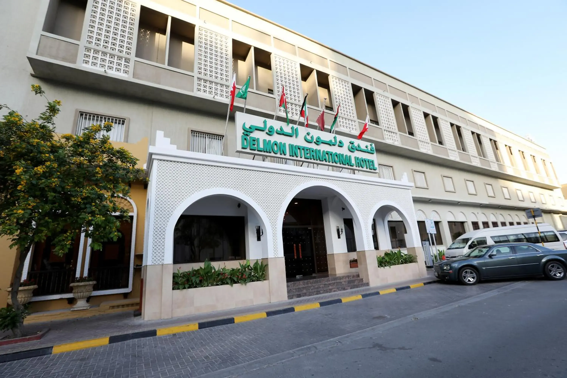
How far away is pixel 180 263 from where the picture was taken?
31.6ft

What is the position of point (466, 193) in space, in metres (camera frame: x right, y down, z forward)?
(15.25, 0.35, 22.06)

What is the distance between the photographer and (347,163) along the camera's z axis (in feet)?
40.7

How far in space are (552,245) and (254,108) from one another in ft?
55.3

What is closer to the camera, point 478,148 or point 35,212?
point 35,212

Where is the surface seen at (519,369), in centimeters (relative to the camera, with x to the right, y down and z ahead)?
(297, 227, 333)

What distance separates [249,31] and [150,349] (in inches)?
569

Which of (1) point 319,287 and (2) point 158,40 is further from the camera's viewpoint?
(2) point 158,40

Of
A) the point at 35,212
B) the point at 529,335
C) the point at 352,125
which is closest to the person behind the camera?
the point at 529,335

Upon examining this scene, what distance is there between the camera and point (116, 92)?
35.2 feet

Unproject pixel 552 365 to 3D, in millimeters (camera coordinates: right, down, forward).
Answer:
(3434, 2249, 3383)

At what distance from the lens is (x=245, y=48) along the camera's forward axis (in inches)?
552

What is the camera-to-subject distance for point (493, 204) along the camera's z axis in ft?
76.5

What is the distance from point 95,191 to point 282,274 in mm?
5875

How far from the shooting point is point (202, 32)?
1245cm

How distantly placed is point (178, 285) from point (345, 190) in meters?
7.39

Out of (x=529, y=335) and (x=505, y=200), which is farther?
(x=505, y=200)

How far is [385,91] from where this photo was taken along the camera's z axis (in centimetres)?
1916

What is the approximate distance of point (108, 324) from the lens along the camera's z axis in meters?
6.79

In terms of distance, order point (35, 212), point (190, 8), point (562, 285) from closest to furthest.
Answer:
point (35, 212), point (562, 285), point (190, 8)

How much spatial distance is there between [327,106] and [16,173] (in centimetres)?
1496

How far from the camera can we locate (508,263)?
32.9ft

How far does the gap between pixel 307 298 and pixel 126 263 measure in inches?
263
